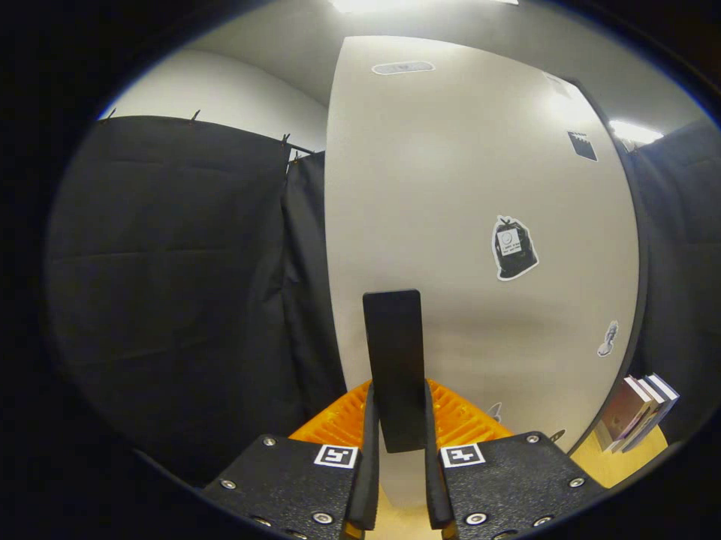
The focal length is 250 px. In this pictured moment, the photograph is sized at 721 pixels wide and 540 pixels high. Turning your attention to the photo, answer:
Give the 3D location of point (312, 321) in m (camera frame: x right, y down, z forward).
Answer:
(-0.226, 0.267, 1.103)

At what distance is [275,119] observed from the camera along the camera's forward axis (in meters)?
1.448

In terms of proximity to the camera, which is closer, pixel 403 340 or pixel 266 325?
pixel 403 340

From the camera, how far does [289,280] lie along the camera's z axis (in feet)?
3.793

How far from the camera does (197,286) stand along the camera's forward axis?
34.10 inches

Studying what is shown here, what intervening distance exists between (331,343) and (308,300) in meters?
0.248

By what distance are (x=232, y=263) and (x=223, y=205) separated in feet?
1.047

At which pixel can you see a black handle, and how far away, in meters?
[393, 367], 0.130 meters

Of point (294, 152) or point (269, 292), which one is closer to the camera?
point (269, 292)

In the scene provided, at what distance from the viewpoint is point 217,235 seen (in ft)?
3.182

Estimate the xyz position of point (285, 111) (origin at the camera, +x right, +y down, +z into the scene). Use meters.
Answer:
(-0.692, -1.473, 1.536)

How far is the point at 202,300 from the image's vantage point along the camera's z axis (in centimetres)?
87.7

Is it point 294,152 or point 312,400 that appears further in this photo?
point 294,152

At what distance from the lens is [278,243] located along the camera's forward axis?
120.3cm

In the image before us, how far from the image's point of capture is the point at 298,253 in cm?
117.2

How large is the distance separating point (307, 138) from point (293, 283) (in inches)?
57.74

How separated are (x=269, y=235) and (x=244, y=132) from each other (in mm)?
738

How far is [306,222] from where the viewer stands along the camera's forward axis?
1203 mm
